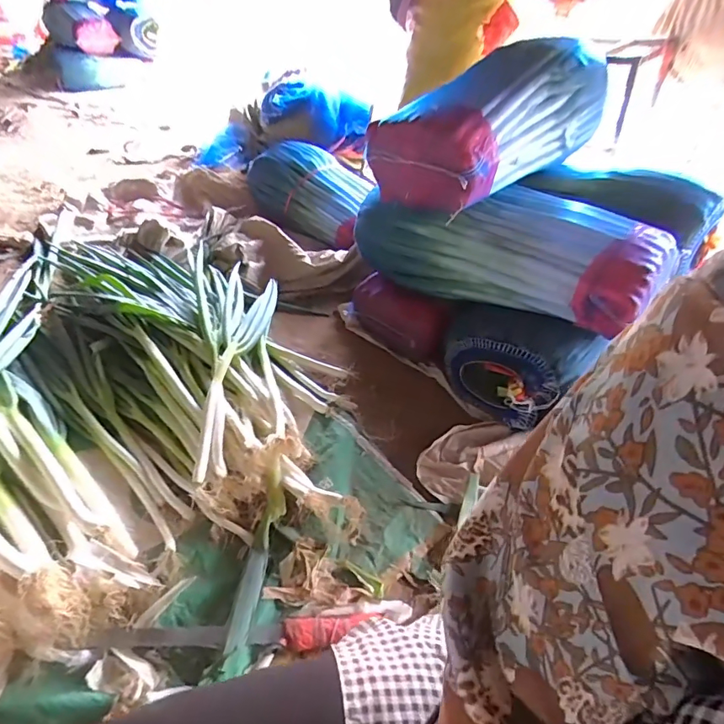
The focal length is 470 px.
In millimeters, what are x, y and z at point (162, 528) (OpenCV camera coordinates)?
(-358, 298, 844)

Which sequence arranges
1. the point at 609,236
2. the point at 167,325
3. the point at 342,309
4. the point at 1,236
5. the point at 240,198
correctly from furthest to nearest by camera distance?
the point at 240,198
the point at 1,236
the point at 342,309
the point at 167,325
the point at 609,236

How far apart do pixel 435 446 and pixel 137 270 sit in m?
0.939

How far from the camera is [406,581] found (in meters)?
0.805

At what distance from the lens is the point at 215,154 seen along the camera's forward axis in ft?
6.961

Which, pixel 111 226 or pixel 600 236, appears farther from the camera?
pixel 111 226

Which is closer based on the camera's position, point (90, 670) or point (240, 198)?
point (90, 670)

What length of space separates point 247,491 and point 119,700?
335 mm

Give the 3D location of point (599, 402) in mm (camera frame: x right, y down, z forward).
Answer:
(98, 17, 193)

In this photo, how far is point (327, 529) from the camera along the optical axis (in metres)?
0.839

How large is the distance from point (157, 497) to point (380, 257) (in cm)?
71.5

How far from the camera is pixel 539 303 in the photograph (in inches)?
38.95

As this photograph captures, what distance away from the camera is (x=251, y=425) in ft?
3.124

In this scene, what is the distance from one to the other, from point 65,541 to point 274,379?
0.517m

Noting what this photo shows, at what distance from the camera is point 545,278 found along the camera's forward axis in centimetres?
95.1

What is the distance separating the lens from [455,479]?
96.0cm

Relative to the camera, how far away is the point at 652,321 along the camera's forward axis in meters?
0.185

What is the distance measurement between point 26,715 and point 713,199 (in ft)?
5.043

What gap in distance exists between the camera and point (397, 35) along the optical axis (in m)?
1.661

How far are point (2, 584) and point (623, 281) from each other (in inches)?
44.80

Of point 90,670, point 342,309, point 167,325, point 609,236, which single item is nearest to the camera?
point 90,670

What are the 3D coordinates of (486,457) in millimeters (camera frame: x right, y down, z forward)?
(263, 202, 999)

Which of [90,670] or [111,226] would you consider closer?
[90,670]
